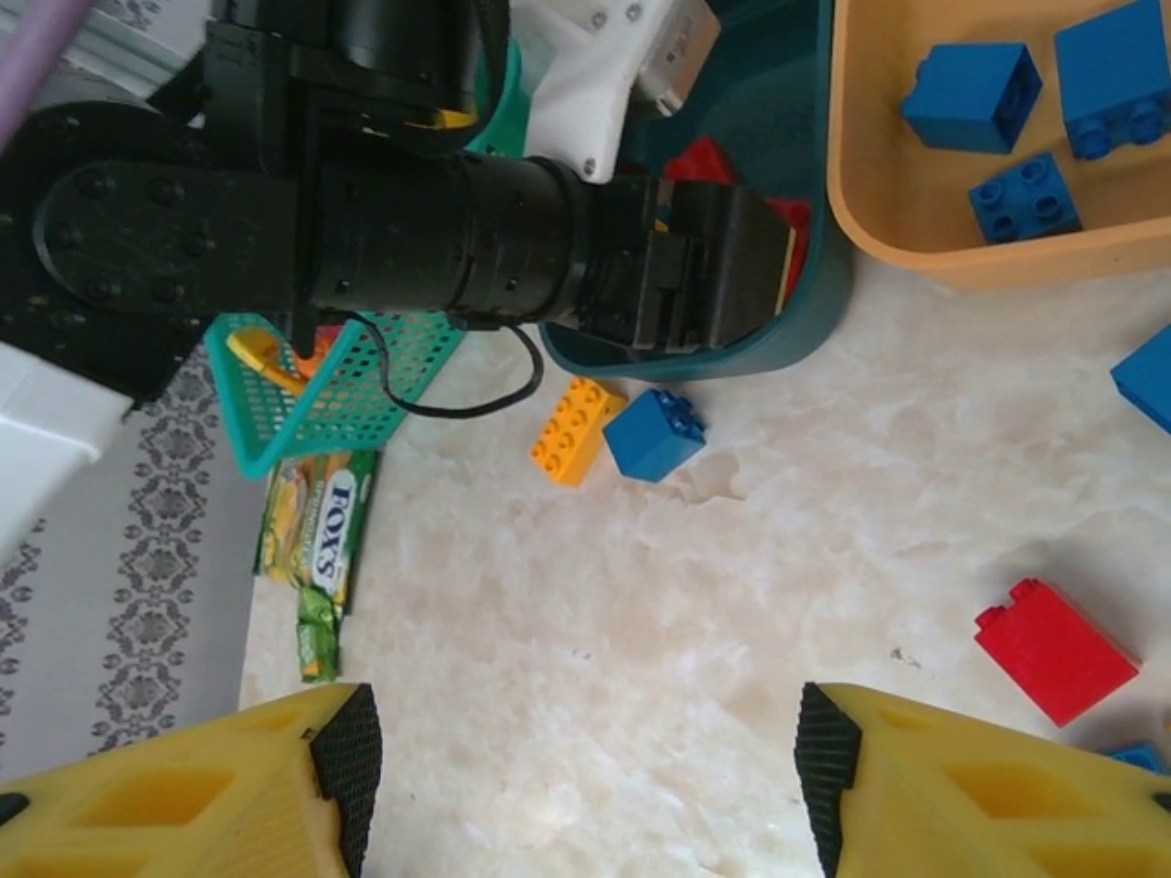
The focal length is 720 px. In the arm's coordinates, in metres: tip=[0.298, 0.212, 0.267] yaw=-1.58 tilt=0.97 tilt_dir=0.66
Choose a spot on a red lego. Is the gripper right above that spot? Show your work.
Red lego: at (1054, 653)
Going straight down, the gripper lands at: (1006, 661)
Gap right in the picture ≈ 0.015 m
Gap up in the picture ≈ 0.002 m
Picture right, in the arm's axes = (cos(yaw), sin(yaw)) = (cos(-1.58), sin(-1.58)) = (-0.009, -1.000)
Picture up, in the arm's axes = (-sin(yaw), cos(yaw)) = (1.000, -0.009)
Move = gap right × picture right + gap up × picture up = 0.015 × (-0.009, -1.000) + 0.002 × (1.000, -0.009) = (0.002, -0.015) m
Goal = tip + move = (0.298, 0.212) + (0.002, -0.015) = (0.300, 0.197) m
Length of the move = √(0.002² + (-0.015)²) = 0.015 m
Lined up (within 0.02 m)? 0.015 < 0.02, so yes
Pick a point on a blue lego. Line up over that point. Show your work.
Blue lego: at (977, 90)
Going straight down, the gripper lands at: (1006, 661)
Gap right in the picture ≈ 0.022 m, ignoring height (the point only appears left of the landing spot because of the viewpoint)
Gap up in the picture ≈ 0.224 m
Picture right, in the arm's axes = (cos(yaw), sin(yaw)) = (cos(-1.58), sin(-1.58)) = (-0.009, -1.000)
Picture up, in the arm's axes = (-sin(yaw), cos(yaw)) = (1.000, -0.009)
Move = gap right × picture right + gap up × picture up = 0.022 × (-0.009, -1.000) + 0.224 × (1.000, -0.009) = (0.224, -0.024) m
Goal = tip + move = (0.298, 0.212) + (0.224, -0.024) = (0.522, 0.188) m
Length of the move = √(0.224² + (-0.024)²) = 0.225 m
Lined up before moving (within 0.02 m)? 0.225 ≥ 0.02, so no
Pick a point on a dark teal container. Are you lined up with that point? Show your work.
Dark teal container: at (758, 99)
Going straight down, the gripper lands at: (1006, 661)
Gap right in the picture ≈ -0.089 m
Gap up in the picture ≈ 0.300 m
Picture right, in the arm's axes = (cos(yaw), sin(yaw)) = (cos(-1.58), sin(-1.58)) = (-0.009, -1.000)
Picture up, in the arm's axes = (-sin(yaw), cos(yaw)) = (1.000, -0.009)
Move = gap right × picture right + gap up × picture up = -0.089 × (-0.009, -1.000) + 0.300 × (1.000, -0.009) = (0.301, 0.086) m
Goal = tip + move = (0.298, 0.212) + (0.301, 0.086) = (0.599, 0.298) m
Length of the move = √(0.301² + 0.086²) = 0.313 m
Lined up (within 0.02 m)? 0.313 ≥ 0.02, so no
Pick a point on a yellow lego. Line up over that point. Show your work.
Yellow lego: at (568, 449)
Going straight down, the gripper lands at: (1006, 661)
Gap right in the picture ≈ -0.219 m
Gap up in the picture ≈ 0.117 m
Picture right, in the arm's axes = (cos(yaw), sin(yaw)) = (cos(-1.58), sin(-1.58)) = (-0.009, -1.000)
Picture up, in the arm's axes = (-sin(yaw), cos(yaw)) = (1.000, -0.009)
Move = gap right × picture right + gap up × picture up = -0.219 × (-0.009, -1.000) + 0.117 × (1.000, -0.009) = (0.119, 0.218) m
Goal = tip + move = (0.298, 0.212) + (0.119, 0.218) = (0.417, 0.430) m
Length of the move = √(0.119² + 0.218²) = 0.248 m
Lined up before moving (within 0.02 m)? 0.248 ≥ 0.02, so no
